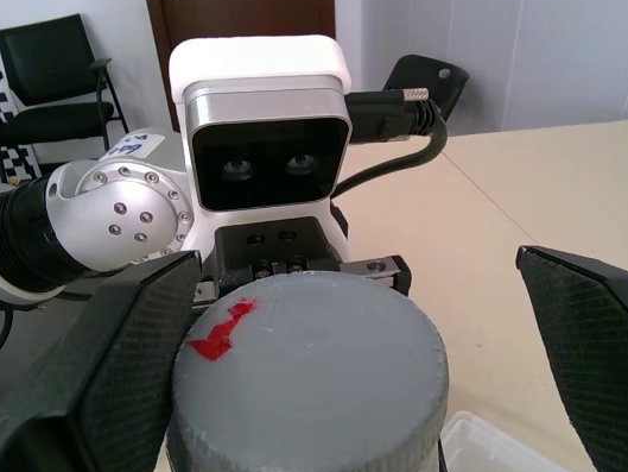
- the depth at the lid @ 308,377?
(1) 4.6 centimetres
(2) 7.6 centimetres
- 2
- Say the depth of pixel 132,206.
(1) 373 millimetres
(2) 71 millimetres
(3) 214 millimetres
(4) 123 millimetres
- 3
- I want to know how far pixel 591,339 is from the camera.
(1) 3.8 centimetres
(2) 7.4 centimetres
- 2
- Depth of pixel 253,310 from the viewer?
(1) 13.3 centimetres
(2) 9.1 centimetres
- 2
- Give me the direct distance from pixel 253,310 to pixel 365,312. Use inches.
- 0.8 inches
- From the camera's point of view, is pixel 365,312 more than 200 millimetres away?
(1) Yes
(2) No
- 2
